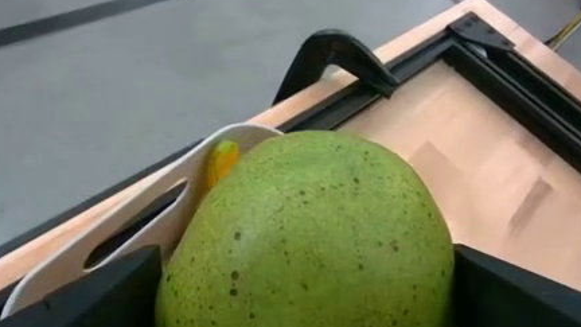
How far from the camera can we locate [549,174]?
39.9cm

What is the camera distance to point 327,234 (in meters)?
0.08

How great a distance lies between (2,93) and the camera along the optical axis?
1.25m

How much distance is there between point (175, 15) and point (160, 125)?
58.6cm

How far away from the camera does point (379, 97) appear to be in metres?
0.37

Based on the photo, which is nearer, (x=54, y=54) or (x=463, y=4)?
(x=463, y=4)

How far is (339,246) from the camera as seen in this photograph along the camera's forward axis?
0.08 m

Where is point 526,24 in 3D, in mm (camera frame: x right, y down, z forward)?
(1433, -841, 2765)

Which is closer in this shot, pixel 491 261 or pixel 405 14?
pixel 491 261

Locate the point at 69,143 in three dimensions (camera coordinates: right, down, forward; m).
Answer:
(-0.639, -0.058, 1.222)

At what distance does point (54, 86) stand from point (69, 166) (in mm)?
313

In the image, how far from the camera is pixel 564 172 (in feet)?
1.34

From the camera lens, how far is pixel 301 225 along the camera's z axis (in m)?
0.08

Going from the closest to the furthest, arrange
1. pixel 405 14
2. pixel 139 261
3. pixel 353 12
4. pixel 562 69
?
1. pixel 139 261
2. pixel 562 69
3. pixel 353 12
4. pixel 405 14

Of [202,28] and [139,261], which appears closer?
[139,261]

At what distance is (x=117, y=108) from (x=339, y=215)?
4.583ft

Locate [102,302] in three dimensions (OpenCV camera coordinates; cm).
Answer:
(-3.3, 2.4, 7.2)

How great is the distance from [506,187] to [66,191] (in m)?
1.09

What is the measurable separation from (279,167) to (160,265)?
0.129ft

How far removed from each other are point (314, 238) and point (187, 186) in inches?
5.00

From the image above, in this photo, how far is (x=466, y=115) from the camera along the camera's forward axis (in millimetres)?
410

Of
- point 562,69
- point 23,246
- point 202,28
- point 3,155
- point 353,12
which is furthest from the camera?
point 353,12

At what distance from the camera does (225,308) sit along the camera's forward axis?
0.08 metres
